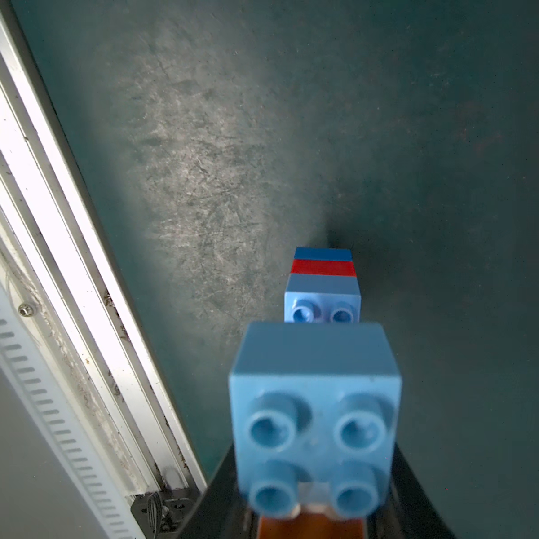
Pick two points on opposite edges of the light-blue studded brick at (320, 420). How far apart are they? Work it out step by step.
True size ≈ 3.3 cm
Edge pixels: (232, 419), (397, 421)
Apparent size = sqrt((397 - 232)^2 + (421 - 419)^2) = 165 px
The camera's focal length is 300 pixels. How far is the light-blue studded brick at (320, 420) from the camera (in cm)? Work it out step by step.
Depth = focal length * true size / apparent size = 300 * 3.3 / 165 = 6.0 cm
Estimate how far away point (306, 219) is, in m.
0.21
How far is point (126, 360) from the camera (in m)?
0.26
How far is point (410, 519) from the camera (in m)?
0.06
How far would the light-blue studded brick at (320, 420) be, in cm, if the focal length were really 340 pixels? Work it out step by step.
Depth = focal length * true size / apparent size = 340 * 3.3 / 165 = 6.8 cm
